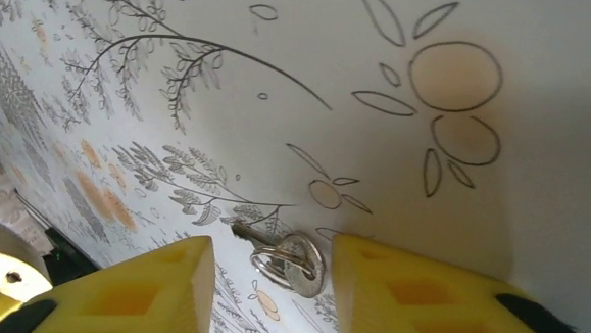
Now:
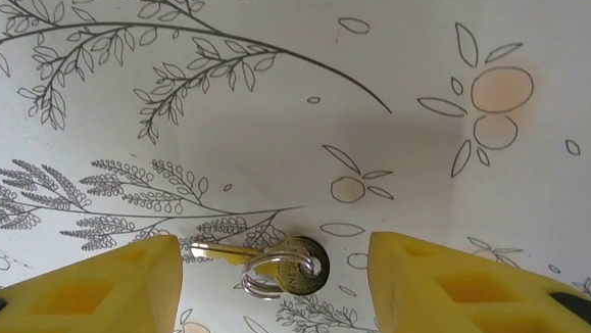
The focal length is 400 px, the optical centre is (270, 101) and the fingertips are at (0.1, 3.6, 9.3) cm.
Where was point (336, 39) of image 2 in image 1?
[255, 30]
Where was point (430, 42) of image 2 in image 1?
[339, 19]
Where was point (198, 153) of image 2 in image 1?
[210, 144]
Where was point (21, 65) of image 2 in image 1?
[110, 74]
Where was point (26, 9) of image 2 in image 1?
[98, 34]
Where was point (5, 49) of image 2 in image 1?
[101, 63]
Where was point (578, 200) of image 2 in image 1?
out of view
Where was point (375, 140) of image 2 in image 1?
[328, 142]
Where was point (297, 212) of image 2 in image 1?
[293, 210]
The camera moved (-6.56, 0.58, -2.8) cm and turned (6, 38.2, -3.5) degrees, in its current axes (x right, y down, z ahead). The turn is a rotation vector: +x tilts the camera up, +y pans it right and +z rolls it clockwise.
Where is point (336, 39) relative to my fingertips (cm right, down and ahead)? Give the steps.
Same point in image 1: (255, 30)
Lens distortion: small
Corrected for the turn = (255, 30) rotated by (-6, -38.2, 3.5) degrees = (-62, 48)
Parallax in x = -62 - 336 = -398 px
Pixels from centre = -62 - 270 = -332 px
Depth = (focal length · move right - pixels from centre · move ahead) / parallax = (400 · (-6.56) - (-332) · (-2.8)) / (-398) = (-2624 - 929.6) / (-398) = -3553.6 / (-398) = 8.9 cm
Right of the camera = (x - centre x) · depth / focal length = (336 - 270) · 8.9 / 400 = 1.5 cm
Down from the camera = (y - centre y) · depth / focal length = (39 - 101) · 8.9 / 400 = -1.4 cm
Offset = (right, down, depth) - fingertips = (1.5, -1.4, 8.9) - (0.1, 3.6, 9.3) = (1.4, -5.0, -0.4) cm
Between the fingers? no
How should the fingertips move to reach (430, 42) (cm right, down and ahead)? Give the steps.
Same point in image 1: (339, 19)
Lens distortion: small
Corrected for the turn = (339, 19) rotated by (-6, -38.2, 3.5) degrees = (59, 52)
Parallax in x = 59 - 430 = -371 px
Pixels from centre = 59 - 270 = -211 px
Depth = (focal length · move right - pixels from centre · move ahead) / parallax = (400 · (-6.56) - (-211) · (-2.8)) / (-371) = (-2624 - 590.8) / (-371) = -3214.8 / (-371) = 8.7 cm
Right of the camera = (x - centre x) · depth / focal length = (430 - 270) · 8.7 / 400 = 3.5 cm
Down from the camera = (y - centre y) · depth / focal length = (42 - 101) · 8.7 / 400 = -1.3 cm
Offset = (right, down, depth) - fingertips = (3.5, -1.3, 8.7) - (0.1, 3.6, 9.3) = (3.4, -4.9, -0.6) cm
Between the fingers? no
